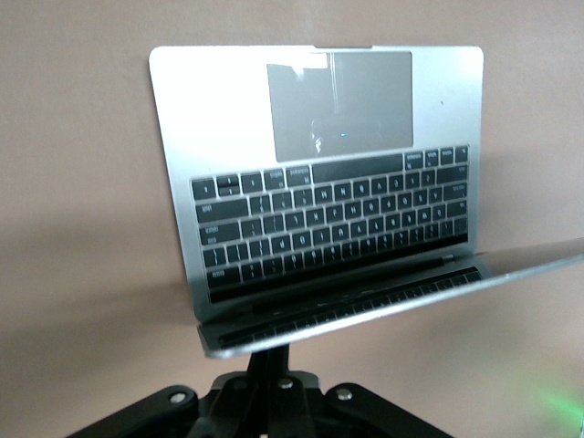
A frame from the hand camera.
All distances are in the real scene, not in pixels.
Question: Please estimate how far pixel (x=378, y=388) lies from pixel (x=191, y=276).
Answer: Approx. 9.7 inches

Question: What is the distance between the keyboard at (x=333, y=214) and pixel (x=139, y=39), measured point to point?
Answer: Approx. 7.8 inches

Question: Give me the depth of the keyboard at (x=333, y=214).
Answer: Approx. 12.4 inches

Question: What's the as-the-crow-flies distance from pixel (x=370, y=310) to pixel (x=276, y=296)?
Answer: Approx. 3.3 inches

Question: How much distance separates the camera from pixel (x=378, y=388)?
Answer: Approx. 15.2 inches

Question: Pixel (x=370, y=310) and pixel (x=139, y=39): which is further from the camera?
Answer: Pixel (x=370, y=310)

